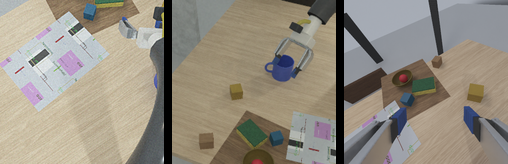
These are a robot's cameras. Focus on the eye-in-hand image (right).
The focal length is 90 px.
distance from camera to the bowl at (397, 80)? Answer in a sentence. It's roughly 45.4 centimeters from the lens.
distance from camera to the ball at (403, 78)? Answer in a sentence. It's roughly 41.9 centimeters from the lens.
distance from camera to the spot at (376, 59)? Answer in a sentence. It's roughly 249.8 centimeters from the lens.
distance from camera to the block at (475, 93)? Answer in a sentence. It's roughly 27.0 centimeters from the lens.
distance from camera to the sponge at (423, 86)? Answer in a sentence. It's roughly 36.0 centimeters from the lens.
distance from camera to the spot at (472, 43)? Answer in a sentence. It's roughly 51.4 centimeters from the lens.
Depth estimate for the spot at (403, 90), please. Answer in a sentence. It's about 42.0 centimeters away.
